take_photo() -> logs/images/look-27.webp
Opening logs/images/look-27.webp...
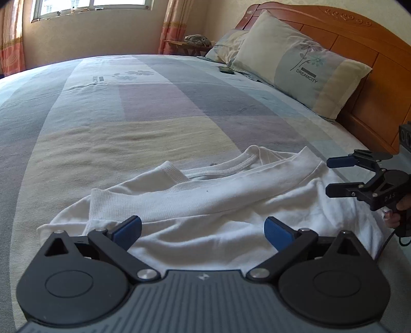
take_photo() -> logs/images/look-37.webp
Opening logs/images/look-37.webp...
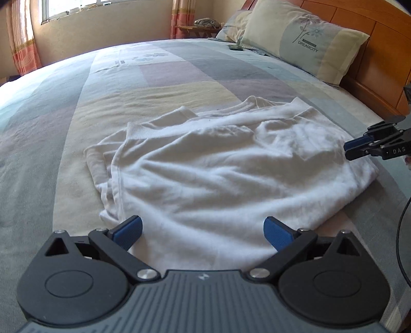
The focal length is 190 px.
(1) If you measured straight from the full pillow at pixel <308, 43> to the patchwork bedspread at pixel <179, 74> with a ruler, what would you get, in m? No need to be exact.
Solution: about 0.63 meters
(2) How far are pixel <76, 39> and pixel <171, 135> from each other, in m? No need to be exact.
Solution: about 2.24 meters
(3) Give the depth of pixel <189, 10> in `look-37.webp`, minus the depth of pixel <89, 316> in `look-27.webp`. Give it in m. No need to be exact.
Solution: 1.52 meters
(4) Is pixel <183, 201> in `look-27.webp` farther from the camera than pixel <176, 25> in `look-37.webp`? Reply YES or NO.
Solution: NO
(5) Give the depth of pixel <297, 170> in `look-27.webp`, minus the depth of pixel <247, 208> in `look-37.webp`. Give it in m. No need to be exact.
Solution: 0.09 meters
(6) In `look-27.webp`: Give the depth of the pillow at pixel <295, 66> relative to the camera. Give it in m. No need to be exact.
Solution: about 0.67 meters
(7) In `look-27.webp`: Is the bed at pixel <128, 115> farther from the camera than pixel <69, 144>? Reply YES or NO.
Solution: YES
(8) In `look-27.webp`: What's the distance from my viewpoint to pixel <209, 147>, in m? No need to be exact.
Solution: about 0.31 meters
